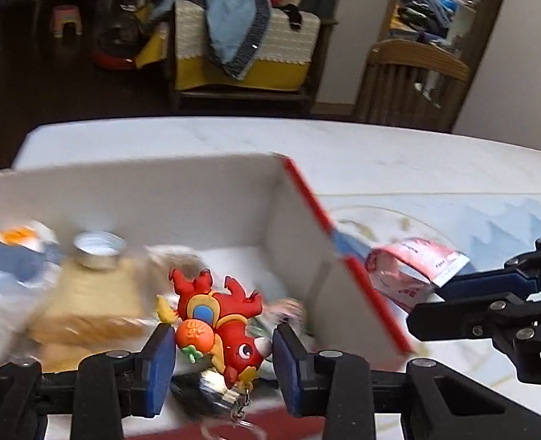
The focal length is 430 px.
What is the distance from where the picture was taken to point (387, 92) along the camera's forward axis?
1.356 meters

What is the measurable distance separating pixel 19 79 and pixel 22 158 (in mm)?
2152

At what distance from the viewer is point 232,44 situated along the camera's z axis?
176.7 centimetres

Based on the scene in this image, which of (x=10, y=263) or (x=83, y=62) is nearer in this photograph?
(x=10, y=263)

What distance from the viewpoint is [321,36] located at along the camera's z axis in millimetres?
2058

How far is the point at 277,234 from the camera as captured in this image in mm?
409

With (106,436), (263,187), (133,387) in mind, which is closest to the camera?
(106,436)

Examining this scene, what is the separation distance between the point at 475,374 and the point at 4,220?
457 mm

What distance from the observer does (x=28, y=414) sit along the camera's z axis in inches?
2.64

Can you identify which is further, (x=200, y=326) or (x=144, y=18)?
(x=144, y=18)

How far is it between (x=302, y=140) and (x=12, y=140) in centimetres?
161.0

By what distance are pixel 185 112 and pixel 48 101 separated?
2.440 ft

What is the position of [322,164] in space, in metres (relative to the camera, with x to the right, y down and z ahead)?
(0.073, -0.077, 0.595)

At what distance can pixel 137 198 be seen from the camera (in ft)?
1.149

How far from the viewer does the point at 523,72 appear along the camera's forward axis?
3.712ft

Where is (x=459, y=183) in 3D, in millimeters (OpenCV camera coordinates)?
(312, -61, 658)

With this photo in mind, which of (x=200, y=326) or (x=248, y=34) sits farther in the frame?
(x=248, y=34)

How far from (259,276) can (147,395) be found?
314 mm

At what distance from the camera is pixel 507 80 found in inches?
47.18

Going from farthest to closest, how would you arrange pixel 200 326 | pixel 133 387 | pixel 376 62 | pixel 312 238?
pixel 376 62
pixel 312 238
pixel 200 326
pixel 133 387

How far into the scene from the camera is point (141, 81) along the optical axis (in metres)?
2.307

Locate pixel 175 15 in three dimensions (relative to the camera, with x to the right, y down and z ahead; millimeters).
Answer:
(-407, -920, 1734)

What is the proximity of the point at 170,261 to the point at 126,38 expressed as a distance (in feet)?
8.420
